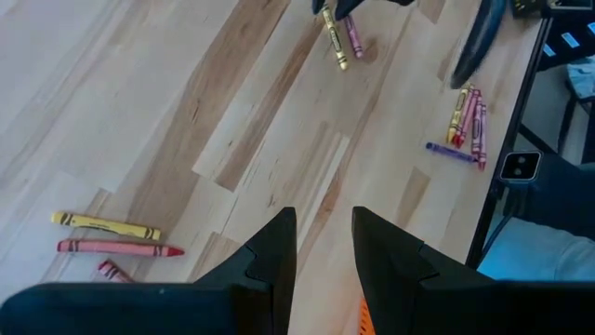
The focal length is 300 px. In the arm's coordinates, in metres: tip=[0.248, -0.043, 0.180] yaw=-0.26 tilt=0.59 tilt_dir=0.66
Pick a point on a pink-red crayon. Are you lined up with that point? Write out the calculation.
Pink-red crayon: at (69, 246)
Going straight down, the gripper lands at: (234, 211)
Offset right in the picture: about -0.129 m
Offset up in the picture: about -0.026 m
Picture right, in the arm's axes = (cos(yaw), sin(yaw)) = (cos(-0.26), sin(-0.26)) = (0.966, -0.257)
Picture up, in the arm's axes = (-sin(yaw), cos(yaw)) = (0.257, 0.966)
Move = offset right * picture right + offset up * picture up = -0.129 * (0.966, -0.257) + (-0.026) * (0.257, 0.966) = (-0.131, 0.008) m
Target = tip + move = (0.248, -0.043) + (-0.131, 0.008) = (0.117, -0.035) m
Distance to move = sqrt((-0.131)^2 + 0.008^2) = 0.131 m
Lined up (within 0.02 m)? 0.131 >= 0.02, so no
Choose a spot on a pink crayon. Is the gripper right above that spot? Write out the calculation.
Pink crayon: at (350, 24)
Going straight down, the gripper lands at: (234, 211)
Offset right in the picture: about 0.125 m
Offset up in the picture: about 0.213 m
Picture right, in the arm's axes = (cos(yaw), sin(yaw)) = (cos(-0.26), sin(-0.26)) = (0.966, -0.257)
Picture up, in the arm's axes = (-sin(yaw), cos(yaw)) = (0.257, 0.966)
Move = offset right * picture right + offset up * picture up = 0.125 * (0.966, -0.257) + 0.213 * (0.257, 0.966) = (0.175, 0.174) m
Target = tip + move = (0.248, -0.043) + (0.175, 0.174) = (0.423, 0.131) m
Distance to move = sqrt(0.175^2 + 0.174^2) = 0.247 m
Lined up (within 0.02 m)? 0.247 >= 0.02, so no
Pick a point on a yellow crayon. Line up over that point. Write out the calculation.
Yellow crayon: at (72, 220)
Going straight down, the gripper lands at: (234, 211)
Offset right in the picture: about -0.128 m
Offset up in the picture: about -0.006 m
Picture right, in the arm's axes = (cos(yaw), sin(yaw)) = (cos(-0.26), sin(-0.26)) = (0.966, -0.257)
Picture up, in the arm's axes = (-sin(yaw), cos(yaw)) = (0.257, 0.966)
Move = offset right * picture right + offset up * picture up = -0.128 * (0.966, -0.257) + (-0.006) * (0.257, 0.966) = (-0.125, 0.027) m
Target = tip + move = (0.248, -0.043) + (-0.125, 0.027) = (0.123, -0.016) m
Distance to move = sqrt((-0.125)^2 + 0.027^2) = 0.128 m
Already lined up (within 0.02 m)? 0.128 >= 0.02, so no
